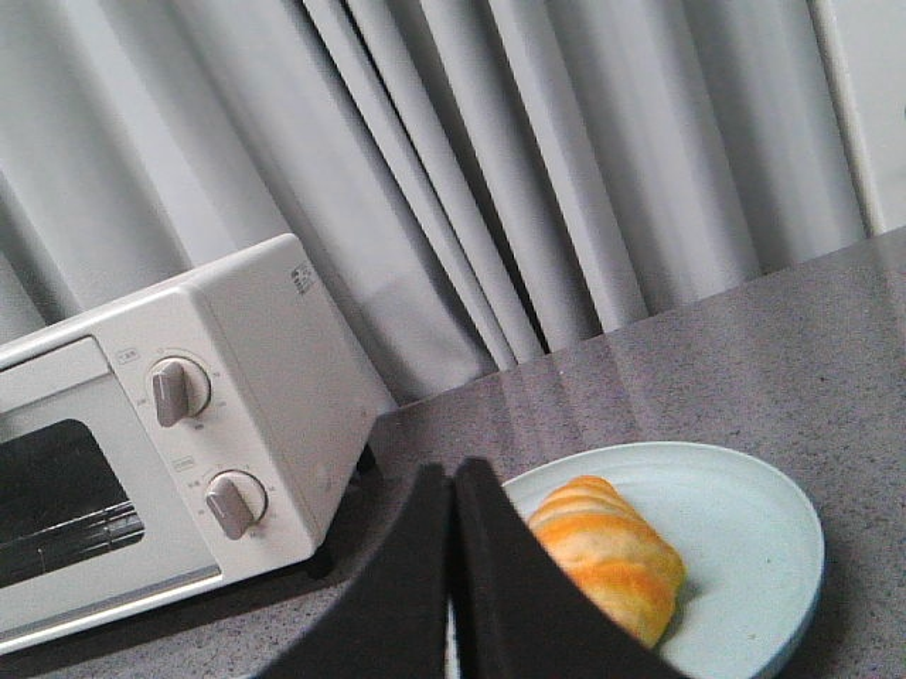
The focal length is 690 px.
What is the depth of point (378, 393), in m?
0.745
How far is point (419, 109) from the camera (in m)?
0.660
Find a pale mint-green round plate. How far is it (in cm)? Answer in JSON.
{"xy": [743, 526], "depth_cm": 33.1}
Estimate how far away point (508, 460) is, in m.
0.510
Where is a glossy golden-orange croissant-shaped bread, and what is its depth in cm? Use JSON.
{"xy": [609, 550], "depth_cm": 28.9}
